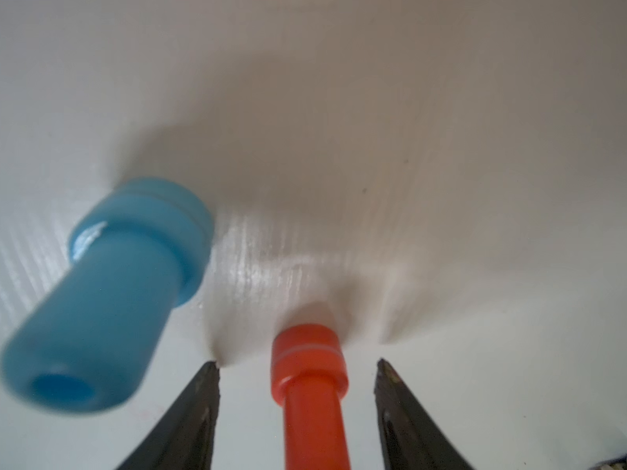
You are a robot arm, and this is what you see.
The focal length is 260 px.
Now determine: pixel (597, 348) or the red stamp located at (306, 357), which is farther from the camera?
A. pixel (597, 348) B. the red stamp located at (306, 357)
A
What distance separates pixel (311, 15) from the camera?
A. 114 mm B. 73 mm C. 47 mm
C
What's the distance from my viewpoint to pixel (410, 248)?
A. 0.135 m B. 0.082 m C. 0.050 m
B
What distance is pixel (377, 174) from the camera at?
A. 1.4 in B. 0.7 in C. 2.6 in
C
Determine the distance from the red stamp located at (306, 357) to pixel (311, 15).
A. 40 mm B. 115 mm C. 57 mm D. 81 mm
D
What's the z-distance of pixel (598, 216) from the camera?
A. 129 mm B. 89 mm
B
